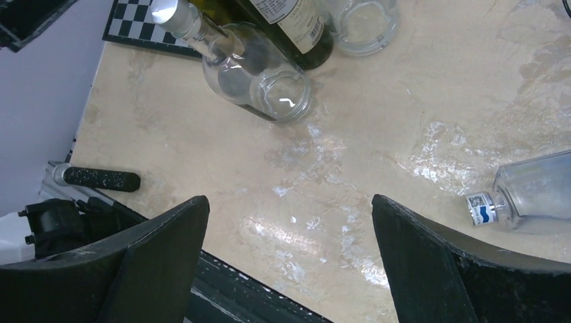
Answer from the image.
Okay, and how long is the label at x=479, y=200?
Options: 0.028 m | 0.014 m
0.028 m
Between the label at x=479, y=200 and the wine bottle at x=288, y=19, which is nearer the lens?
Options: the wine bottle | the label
the label
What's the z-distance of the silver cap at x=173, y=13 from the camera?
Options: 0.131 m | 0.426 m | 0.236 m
0.236 m
